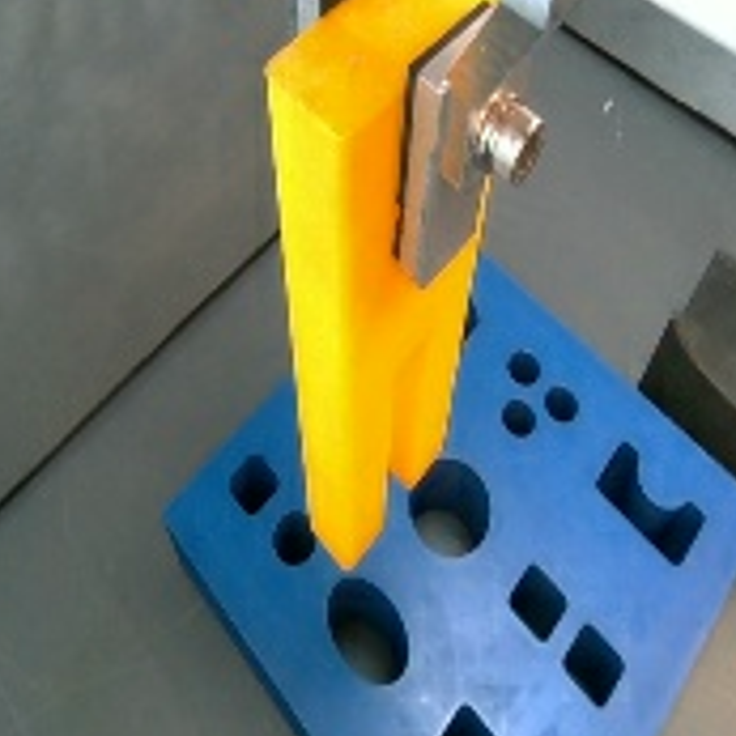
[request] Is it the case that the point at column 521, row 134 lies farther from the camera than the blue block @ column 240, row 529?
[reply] no
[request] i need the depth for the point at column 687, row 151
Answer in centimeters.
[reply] 54.5 cm
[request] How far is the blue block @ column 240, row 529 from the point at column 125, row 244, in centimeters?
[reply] 17.0 cm
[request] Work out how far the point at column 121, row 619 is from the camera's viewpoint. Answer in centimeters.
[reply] 37.5 cm
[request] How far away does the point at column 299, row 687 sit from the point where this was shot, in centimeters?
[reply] 31.4 cm
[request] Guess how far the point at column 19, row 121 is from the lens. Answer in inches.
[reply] 14.4 in
